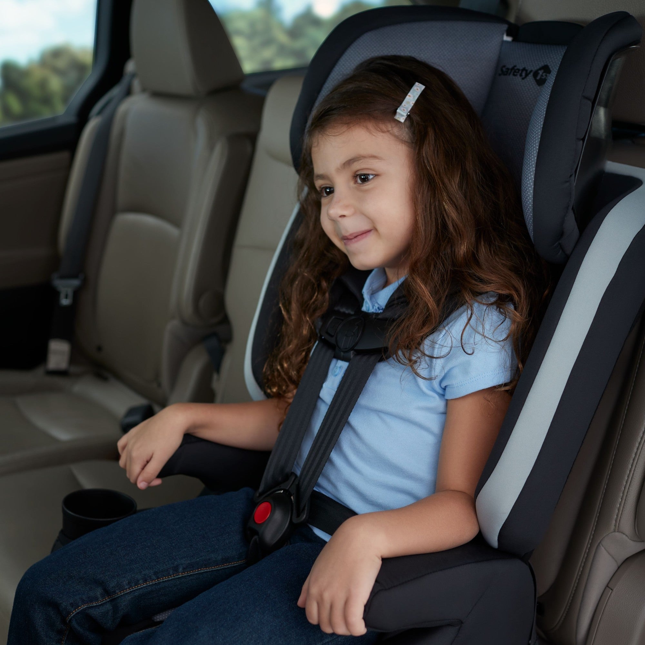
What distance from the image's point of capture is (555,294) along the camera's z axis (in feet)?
3.11

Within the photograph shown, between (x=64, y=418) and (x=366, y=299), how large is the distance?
1.12 m

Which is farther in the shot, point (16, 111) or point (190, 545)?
point (16, 111)

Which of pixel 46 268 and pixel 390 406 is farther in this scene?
pixel 46 268

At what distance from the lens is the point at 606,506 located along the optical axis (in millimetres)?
1082

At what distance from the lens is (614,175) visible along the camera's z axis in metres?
1.07

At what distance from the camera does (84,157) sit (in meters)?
2.34

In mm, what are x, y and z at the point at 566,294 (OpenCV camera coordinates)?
(306, -35, 930)

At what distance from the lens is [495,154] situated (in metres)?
1.17

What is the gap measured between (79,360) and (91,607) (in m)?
1.56

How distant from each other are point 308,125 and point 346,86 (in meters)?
0.10

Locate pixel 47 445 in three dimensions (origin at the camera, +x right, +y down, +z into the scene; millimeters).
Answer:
(-647, 288, 1741)

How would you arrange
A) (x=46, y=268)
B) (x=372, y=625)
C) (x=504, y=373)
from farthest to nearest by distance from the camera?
1. (x=46, y=268)
2. (x=504, y=373)
3. (x=372, y=625)

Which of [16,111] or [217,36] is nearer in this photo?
[217,36]

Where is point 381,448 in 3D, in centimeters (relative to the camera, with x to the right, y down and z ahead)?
(9, 19, 111)

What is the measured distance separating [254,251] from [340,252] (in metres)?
0.47

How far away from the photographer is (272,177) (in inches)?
68.3

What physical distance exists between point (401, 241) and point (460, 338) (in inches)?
7.2

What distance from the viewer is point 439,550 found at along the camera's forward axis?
35.6 inches

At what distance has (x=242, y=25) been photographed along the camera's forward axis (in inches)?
165

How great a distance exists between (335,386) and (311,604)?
0.41m

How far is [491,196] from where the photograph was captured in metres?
1.11

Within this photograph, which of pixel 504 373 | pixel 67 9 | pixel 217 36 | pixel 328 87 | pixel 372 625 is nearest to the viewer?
pixel 372 625
